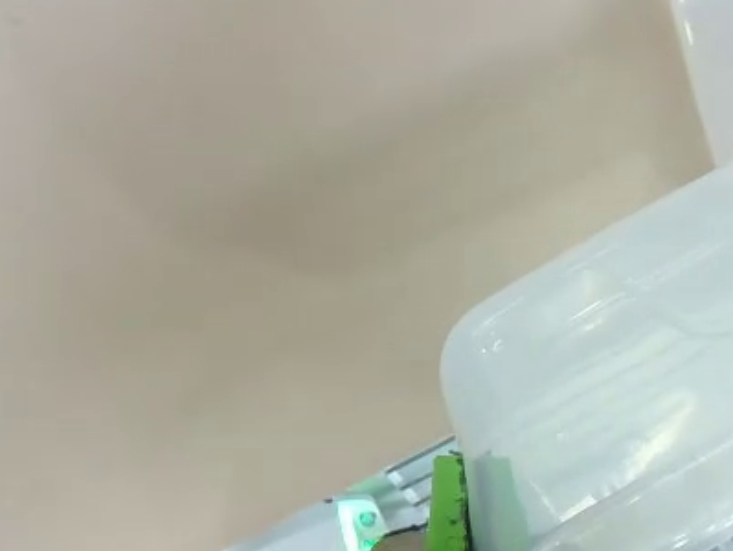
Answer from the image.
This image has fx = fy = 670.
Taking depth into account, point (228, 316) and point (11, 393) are 5.7 in apart.
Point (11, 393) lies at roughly 13.9 in from the camera.
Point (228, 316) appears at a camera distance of 13.8 in.
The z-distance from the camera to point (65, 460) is 15.0 in.
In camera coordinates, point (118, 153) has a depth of 11.8 in.
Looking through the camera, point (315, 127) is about 12.1 in away.
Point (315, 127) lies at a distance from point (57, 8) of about 5.3 in.
